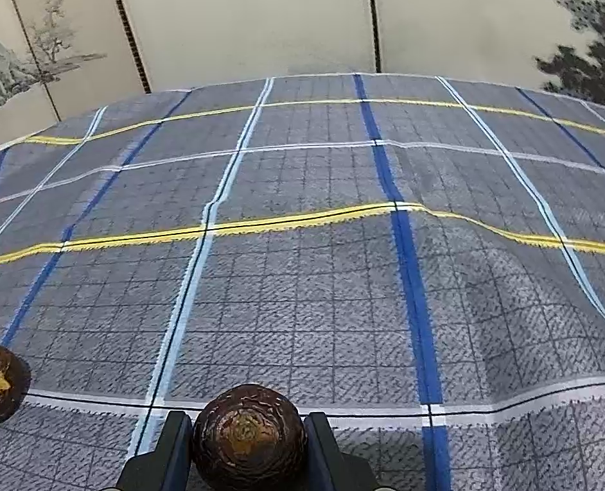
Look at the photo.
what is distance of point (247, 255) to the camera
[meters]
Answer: Around 0.198 meters.
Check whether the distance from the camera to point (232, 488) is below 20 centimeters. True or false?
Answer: True.
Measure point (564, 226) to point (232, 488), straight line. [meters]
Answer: Around 0.225 meters.
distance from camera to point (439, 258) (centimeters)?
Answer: Around 17.1 centimeters.
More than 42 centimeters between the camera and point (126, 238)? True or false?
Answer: False.
